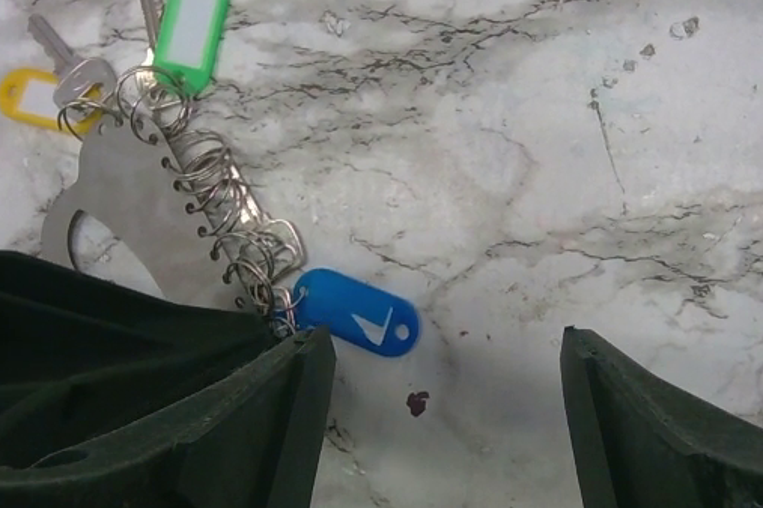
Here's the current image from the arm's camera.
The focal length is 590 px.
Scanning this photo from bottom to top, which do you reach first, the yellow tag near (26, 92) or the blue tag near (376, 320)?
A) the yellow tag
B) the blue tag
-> B
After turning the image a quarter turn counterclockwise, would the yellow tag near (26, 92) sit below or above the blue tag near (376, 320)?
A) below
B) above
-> A
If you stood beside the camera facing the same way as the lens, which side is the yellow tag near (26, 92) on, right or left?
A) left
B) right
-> A
